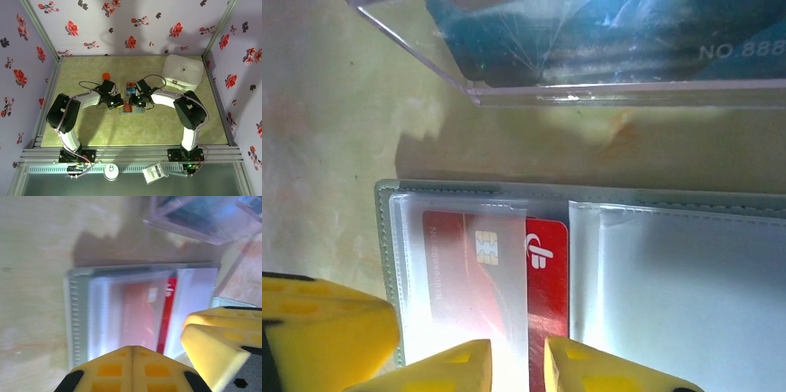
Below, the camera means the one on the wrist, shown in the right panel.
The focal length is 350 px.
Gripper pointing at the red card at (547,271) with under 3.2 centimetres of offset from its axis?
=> Yes
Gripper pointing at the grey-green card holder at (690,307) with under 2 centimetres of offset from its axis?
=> No
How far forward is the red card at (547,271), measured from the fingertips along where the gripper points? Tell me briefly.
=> Around 2.0 centimetres to go.
